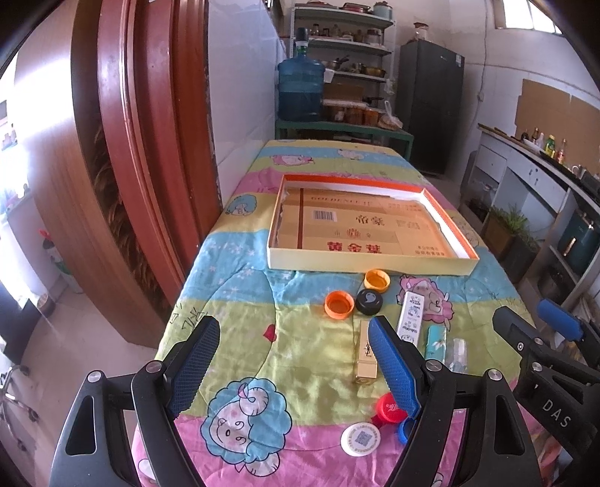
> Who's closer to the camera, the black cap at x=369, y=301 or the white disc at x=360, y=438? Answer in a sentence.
Of the black cap at x=369, y=301 and the white disc at x=360, y=438, the shallower in depth is the white disc.
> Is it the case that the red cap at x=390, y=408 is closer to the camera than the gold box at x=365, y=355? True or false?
true
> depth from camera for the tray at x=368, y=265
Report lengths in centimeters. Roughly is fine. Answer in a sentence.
Looking through the camera, the tray at x=368, y=265 is about 27 cm away.
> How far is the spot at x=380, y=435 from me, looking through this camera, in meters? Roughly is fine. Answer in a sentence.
The camera sees the spot at x=380, y=435 at a depth of 0.14 m.
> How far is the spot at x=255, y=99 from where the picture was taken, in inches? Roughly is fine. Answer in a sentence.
Along the camera's viewing axis, the spot at x=255, y=99 is 23 in out.
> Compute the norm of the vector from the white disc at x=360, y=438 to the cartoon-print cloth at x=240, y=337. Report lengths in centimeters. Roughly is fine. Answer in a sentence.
The real-world distance between the white disc at x=360, y=438 and the cartoon-print cloth at x=240, y=337 is approximately 14 cm.
